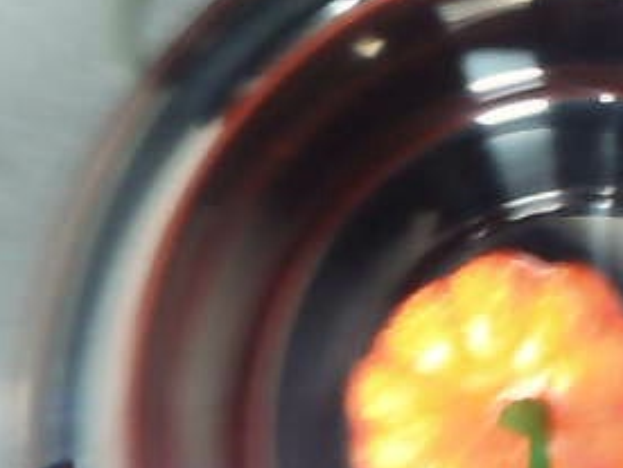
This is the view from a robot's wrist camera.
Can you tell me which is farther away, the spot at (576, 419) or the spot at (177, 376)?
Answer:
I'd go with the spot at (177, 376).
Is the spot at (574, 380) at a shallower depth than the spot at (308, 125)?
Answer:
yes
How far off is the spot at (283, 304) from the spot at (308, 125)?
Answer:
The distance is about 51 mm.
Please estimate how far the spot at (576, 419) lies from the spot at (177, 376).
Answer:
About 96 mm, straight-line.
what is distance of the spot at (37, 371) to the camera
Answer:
It's about 218 mm away.
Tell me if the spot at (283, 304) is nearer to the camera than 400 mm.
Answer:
yes
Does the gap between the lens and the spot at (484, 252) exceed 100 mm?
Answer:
yes
